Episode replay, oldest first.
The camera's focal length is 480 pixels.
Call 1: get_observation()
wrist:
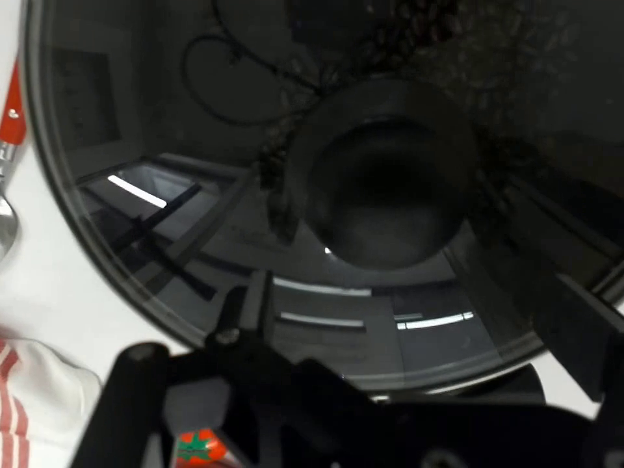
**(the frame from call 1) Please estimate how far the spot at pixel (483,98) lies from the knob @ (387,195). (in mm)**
about 160 mm

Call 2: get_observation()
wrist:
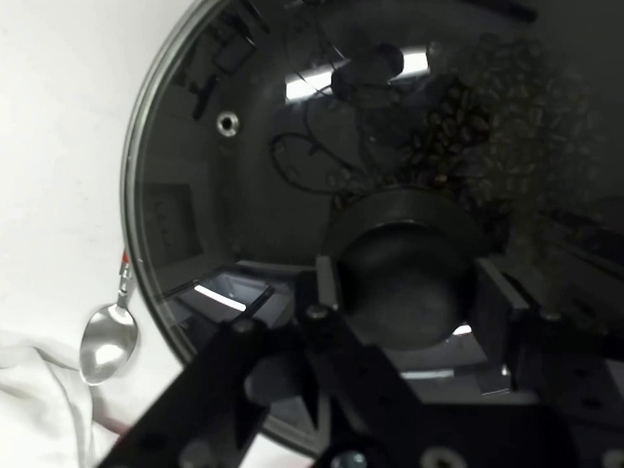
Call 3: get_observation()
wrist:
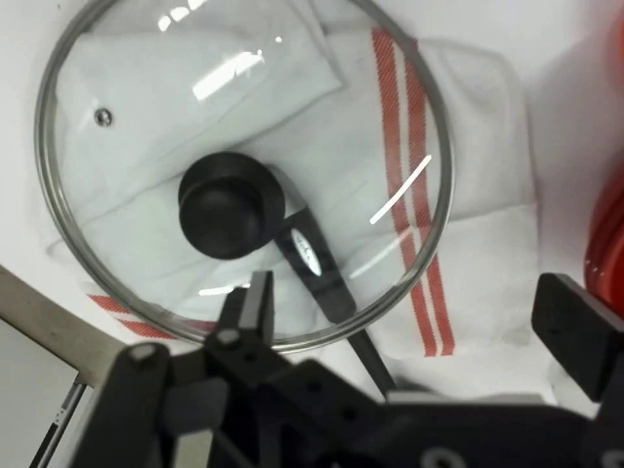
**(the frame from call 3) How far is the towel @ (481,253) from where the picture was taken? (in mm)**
about 323 mm

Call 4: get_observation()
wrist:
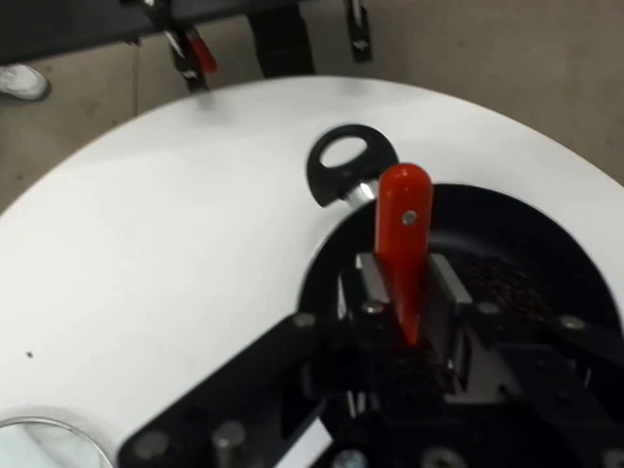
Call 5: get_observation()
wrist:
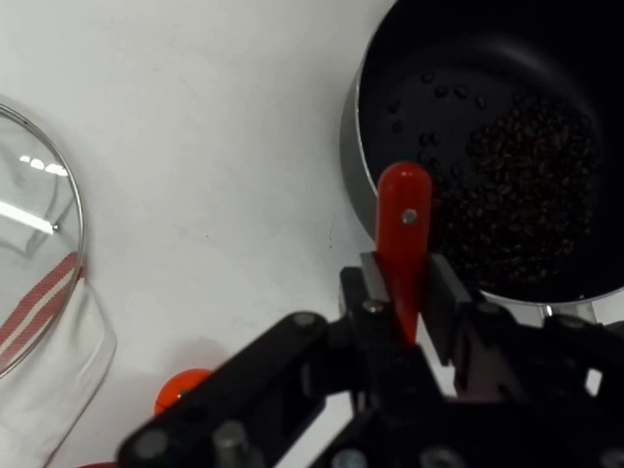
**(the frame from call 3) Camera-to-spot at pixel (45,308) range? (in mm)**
about 1390 mm

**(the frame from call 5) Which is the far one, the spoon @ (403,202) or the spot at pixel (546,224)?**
the spot at pixel (546,224)

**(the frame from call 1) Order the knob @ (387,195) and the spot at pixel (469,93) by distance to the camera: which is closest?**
the knob @ (387,195)

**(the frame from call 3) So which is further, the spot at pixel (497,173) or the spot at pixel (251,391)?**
the spot at pixel (497,173)

